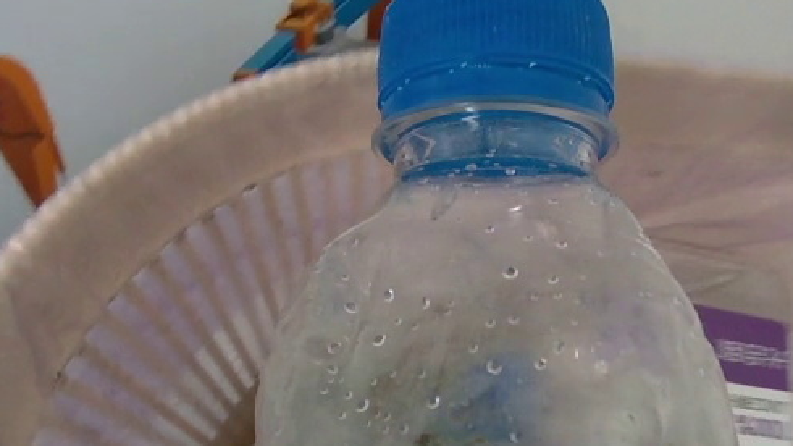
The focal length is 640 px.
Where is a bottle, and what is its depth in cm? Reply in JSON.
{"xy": [496, 412], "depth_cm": 5.6}
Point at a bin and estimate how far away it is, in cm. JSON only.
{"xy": [118, 298], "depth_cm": 10.7}
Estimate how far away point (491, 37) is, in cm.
7.5
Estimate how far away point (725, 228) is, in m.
0.158
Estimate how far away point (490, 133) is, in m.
0.075
